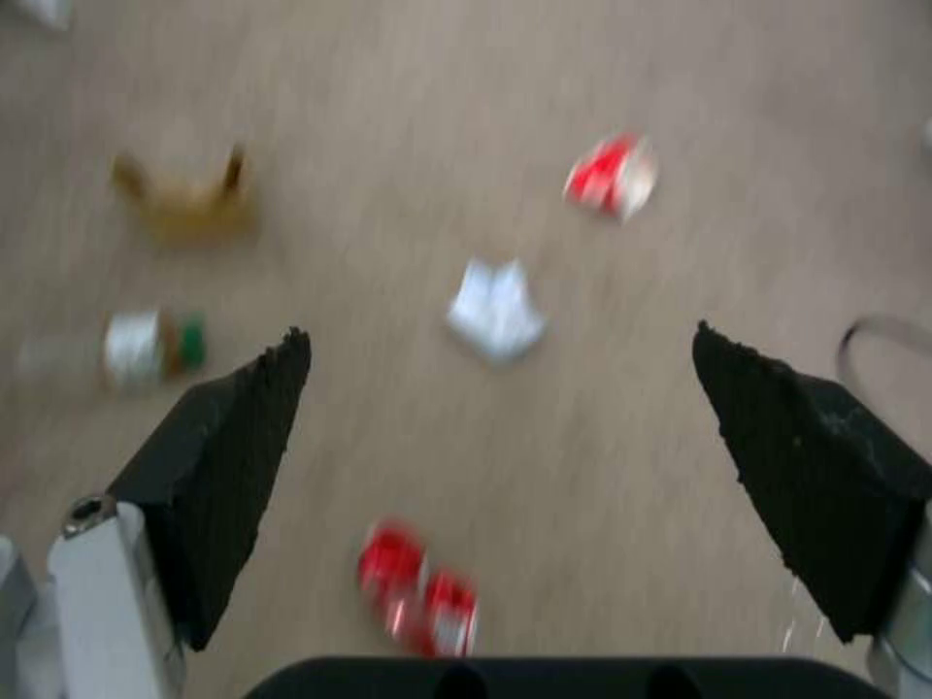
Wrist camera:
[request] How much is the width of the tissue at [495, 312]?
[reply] about 115 millimetres
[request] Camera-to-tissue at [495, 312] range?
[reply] about 623 millimetres
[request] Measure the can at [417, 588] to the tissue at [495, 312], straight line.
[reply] about 292 millimetres
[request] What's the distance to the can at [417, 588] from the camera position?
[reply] about 424 millimetres
